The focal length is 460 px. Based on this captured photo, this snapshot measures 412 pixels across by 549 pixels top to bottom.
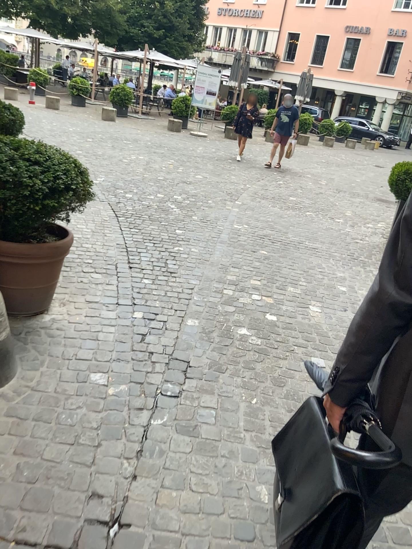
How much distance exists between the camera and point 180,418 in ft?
6.90

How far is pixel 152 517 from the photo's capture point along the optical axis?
159 centimetres

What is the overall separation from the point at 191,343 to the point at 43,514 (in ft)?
4.51

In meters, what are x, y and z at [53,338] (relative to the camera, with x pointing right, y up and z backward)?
(-0.83, -0.39, -2.53)

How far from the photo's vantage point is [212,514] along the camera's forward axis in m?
1.63

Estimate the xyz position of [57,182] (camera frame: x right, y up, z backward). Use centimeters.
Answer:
(-76, 45, -239)

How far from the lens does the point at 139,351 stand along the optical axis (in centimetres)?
259

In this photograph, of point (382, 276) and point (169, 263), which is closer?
point (382, 276)

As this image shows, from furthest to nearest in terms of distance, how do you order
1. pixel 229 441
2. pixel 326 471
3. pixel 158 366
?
pixel 158 366, pixel 229 441, pixel 326 471

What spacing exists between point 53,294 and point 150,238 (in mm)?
1711

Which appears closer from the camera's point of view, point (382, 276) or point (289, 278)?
point (382, 276)

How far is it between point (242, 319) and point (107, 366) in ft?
3.65

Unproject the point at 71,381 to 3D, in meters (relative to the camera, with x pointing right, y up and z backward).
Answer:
(-0.64, -0.54, -2.21)

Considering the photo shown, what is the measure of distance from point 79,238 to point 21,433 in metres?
2.64

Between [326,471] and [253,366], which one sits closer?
[326,471]

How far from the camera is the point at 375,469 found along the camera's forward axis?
865 millimetres

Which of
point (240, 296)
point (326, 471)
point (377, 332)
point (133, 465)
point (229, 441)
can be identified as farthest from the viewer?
point (240, 296)

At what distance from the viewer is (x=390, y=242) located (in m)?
0.90

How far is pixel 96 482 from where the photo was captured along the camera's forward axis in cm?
168

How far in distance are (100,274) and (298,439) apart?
103 inches

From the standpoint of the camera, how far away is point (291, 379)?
2539 millimetres

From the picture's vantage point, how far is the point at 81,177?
8.48ft

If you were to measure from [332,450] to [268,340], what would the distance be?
1.94 metres
